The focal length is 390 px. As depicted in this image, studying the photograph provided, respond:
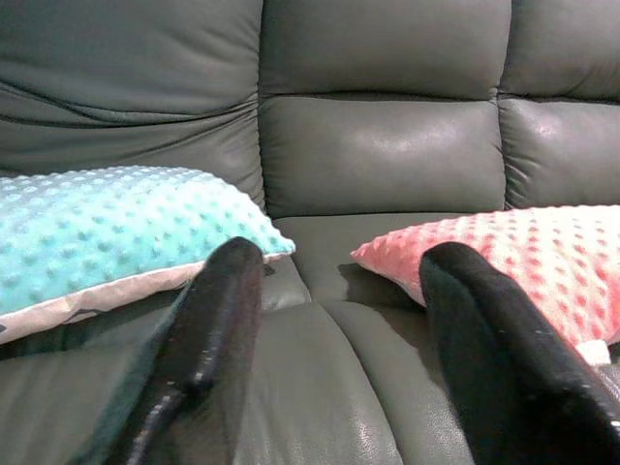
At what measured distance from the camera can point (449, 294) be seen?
85mm

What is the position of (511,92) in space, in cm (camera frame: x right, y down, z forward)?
(47.2, -31.9, 88.9)

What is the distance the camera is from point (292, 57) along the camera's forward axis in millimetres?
739

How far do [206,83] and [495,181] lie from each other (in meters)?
0.641

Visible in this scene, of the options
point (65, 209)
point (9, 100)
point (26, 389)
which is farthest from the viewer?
point (9, 100)

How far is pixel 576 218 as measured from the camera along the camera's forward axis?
0.433 m

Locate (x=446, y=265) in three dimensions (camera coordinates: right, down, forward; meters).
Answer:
(0.032, 0.008, 0.089)

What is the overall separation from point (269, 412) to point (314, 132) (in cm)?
57.2

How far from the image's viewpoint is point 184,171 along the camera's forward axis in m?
0.492

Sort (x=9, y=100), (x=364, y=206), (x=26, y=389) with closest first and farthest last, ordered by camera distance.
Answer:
(x=26, y=389) < (x=9, y=100) < (x=364, y=206)

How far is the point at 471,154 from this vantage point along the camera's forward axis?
83.7 centimetres

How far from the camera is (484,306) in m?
0.070

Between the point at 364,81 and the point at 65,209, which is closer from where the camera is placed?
the point at 65,209

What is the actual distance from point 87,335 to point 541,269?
1.408ft

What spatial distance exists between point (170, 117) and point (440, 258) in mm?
623

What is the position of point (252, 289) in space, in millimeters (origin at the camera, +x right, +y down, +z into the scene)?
(-13, 13, 87)

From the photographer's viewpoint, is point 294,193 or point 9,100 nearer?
point 9,100

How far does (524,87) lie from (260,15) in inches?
24.42

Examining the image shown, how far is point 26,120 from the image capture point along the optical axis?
55.2cm

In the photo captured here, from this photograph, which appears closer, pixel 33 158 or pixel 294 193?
pixel 33 158

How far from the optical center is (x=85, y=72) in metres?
0.565

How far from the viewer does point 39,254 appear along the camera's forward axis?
0.316 metres

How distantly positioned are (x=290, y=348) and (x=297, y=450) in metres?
0.100
